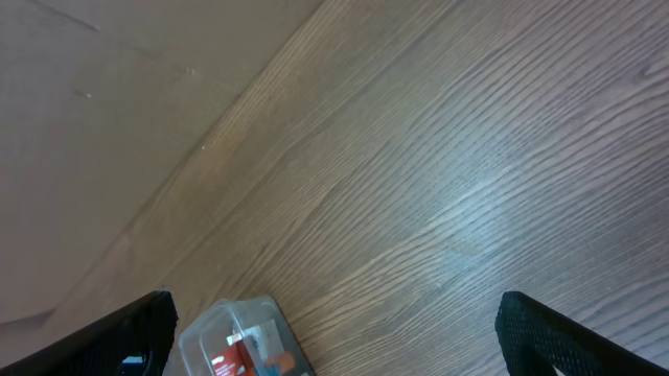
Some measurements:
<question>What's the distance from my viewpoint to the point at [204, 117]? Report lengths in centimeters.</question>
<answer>around 61.9 centimeters</answer>
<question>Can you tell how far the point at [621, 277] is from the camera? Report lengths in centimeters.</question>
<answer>around 33.5 centimeters</answer>
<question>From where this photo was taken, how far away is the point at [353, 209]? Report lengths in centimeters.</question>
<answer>around 48.8 centimeters</answer>
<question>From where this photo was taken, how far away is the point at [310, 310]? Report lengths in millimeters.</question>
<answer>around 513 millimeters</answer>
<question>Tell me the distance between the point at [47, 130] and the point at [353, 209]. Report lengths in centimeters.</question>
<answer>around 45.9 centimeters</answer>
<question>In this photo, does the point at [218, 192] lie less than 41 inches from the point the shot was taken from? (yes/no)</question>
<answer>yes</answer>
